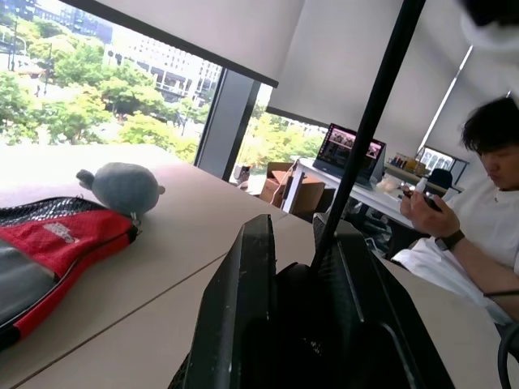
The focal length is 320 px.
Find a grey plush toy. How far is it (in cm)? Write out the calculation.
Pixel: (122, 187)
Opposite edges: (102, 166), (151, 209)
Size in the image = √((151 − 102)² + (209 − 166)²) = 65 px
Physical size ≈ 7.8 cm
Distance = focal length × physical size ÷ size in the image = 320 × 7.8 ÷ 65 = 38.4 cm
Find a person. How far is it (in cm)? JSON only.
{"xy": [486, 194], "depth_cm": 94.8}
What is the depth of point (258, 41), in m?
1.080
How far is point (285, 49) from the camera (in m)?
1.255
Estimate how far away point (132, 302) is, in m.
0.287
